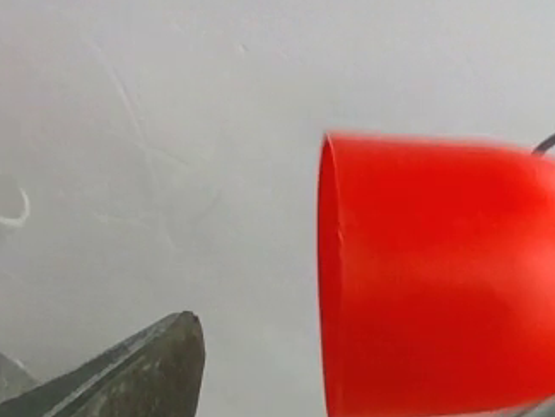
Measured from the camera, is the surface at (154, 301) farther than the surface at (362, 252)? yes
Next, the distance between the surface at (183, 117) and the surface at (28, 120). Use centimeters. 13.5
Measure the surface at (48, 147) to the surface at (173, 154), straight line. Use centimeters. 11.0
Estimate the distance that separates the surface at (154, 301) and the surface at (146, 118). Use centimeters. 18.9
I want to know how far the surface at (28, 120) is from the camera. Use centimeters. 71.2
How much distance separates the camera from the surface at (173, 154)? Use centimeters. 71.0
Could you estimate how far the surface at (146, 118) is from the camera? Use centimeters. 70.0
